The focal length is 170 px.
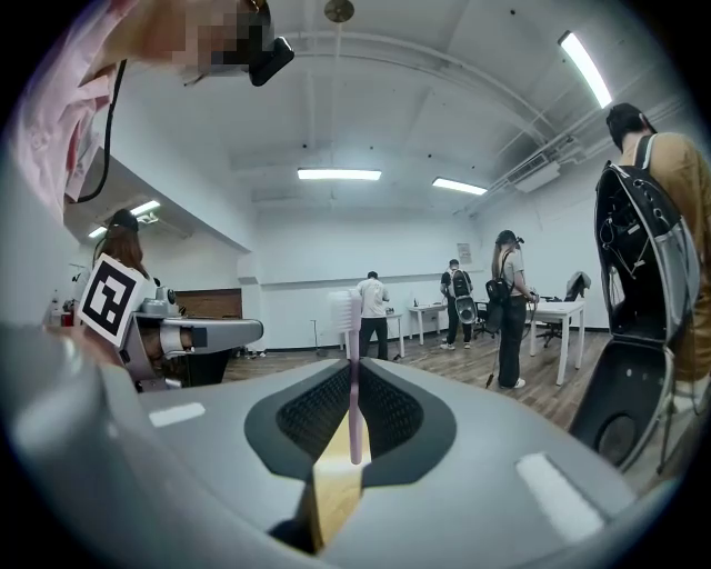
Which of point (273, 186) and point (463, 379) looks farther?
point (273, 186)

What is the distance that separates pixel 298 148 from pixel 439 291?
3.88m

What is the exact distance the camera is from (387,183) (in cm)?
302.4

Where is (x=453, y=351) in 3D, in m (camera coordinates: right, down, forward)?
(1.596, 1.146, 2.404)

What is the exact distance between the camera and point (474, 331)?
9.825ft

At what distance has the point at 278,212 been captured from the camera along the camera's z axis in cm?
329.5

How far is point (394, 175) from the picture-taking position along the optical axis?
9.180ft

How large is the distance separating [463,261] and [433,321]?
166.2 centimetres

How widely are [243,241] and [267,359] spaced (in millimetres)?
2182

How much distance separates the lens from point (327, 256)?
132.29 inches

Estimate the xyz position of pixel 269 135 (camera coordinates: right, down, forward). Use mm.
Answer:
(-1192, -2023, 1739)

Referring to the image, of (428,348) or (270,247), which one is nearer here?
(428,348)

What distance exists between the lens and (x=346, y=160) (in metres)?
2.42

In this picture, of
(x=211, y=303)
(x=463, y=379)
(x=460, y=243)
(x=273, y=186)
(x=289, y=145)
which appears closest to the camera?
(x=463, y=379)

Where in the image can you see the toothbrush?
(354, 383)

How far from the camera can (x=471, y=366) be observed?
1836 millimetres

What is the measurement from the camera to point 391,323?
3434mm

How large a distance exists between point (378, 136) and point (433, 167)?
1240 mm
